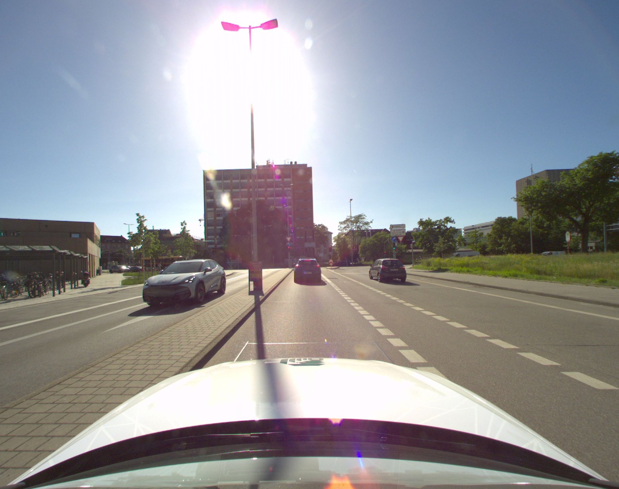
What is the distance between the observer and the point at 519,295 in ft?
35.9

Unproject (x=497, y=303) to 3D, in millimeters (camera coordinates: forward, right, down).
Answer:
(9070, 6234, 1967)

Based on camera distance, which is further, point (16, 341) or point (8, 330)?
point (8, 330)

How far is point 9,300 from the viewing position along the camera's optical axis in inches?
477

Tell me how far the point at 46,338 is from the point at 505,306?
476 inches

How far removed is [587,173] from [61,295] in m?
44.9

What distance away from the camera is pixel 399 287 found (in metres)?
13.8

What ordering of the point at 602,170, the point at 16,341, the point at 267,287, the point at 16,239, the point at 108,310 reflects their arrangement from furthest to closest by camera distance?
the point at 602,170
the point at 16,239
the point at 267,287
the point at 108,310
the point at 16,341

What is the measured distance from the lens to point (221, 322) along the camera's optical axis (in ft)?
19.1

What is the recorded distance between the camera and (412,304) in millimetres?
9007

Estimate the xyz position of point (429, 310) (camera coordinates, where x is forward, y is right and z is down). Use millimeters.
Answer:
(7885, 3492, 1927)

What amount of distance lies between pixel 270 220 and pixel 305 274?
62297mm

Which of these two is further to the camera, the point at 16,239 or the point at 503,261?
the point at 16,239

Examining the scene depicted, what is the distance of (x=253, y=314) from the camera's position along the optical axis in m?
7.21

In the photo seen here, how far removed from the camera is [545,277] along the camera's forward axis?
14.7 m

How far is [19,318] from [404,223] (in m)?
31.1

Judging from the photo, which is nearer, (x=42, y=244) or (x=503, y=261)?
(x=503, y=261)

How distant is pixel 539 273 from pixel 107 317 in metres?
21.7

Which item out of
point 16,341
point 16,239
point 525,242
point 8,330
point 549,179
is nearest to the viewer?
point 16,341

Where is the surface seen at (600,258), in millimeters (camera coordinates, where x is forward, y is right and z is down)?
(19638, 20405, 1032)

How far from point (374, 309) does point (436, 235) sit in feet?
222

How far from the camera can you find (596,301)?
8.99m

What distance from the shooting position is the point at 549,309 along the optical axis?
8031mm
